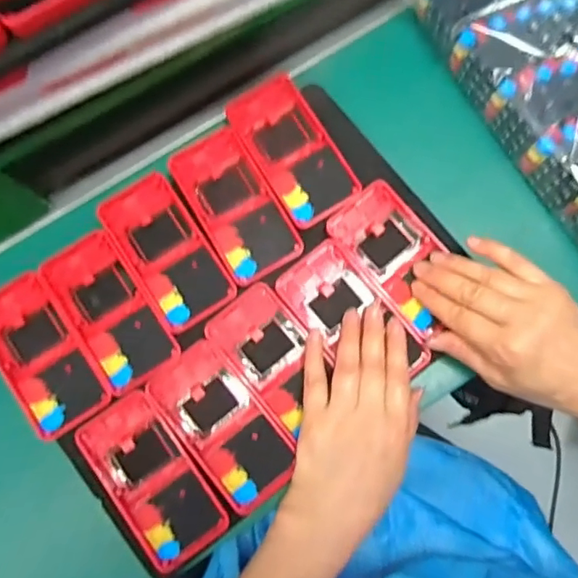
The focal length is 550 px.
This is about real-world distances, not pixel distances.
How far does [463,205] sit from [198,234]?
0.24 metres

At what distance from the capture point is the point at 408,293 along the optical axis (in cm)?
43.0

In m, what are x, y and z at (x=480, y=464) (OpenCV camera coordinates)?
(0.196, 0.180, 0.556)

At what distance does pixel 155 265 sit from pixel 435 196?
0.26 meters

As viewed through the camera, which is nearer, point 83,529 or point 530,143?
point 530,143

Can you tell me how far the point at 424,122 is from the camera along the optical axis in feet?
1.65

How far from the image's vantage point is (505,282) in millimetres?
393

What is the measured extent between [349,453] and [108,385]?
19.1cm

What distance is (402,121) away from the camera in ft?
1.66

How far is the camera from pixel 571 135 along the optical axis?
0.42 m

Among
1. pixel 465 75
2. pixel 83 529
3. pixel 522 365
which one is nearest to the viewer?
pixel 522 365

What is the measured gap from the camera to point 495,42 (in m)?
0.45

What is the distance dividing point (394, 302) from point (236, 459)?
171 mm

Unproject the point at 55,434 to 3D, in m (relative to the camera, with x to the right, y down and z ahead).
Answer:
(-0.179, 0.112, 0.422)

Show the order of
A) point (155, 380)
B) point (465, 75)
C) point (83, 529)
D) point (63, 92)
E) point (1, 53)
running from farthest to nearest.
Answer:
point (83, 529)
point (465, 75)
point (155, 380)
point (63, 92)
point (1, 53)

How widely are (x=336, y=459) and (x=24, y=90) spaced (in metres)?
0.30

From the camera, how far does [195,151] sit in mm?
460

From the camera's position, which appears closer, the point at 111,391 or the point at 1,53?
the point at 1,53

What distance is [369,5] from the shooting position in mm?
498

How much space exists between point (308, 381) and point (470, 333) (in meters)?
0.12

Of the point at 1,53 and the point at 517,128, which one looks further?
the point at 517,128

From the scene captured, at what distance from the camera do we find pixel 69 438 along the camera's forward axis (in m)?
0.42

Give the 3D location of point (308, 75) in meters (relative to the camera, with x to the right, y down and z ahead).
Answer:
(0.017, -0.189, 0.489)
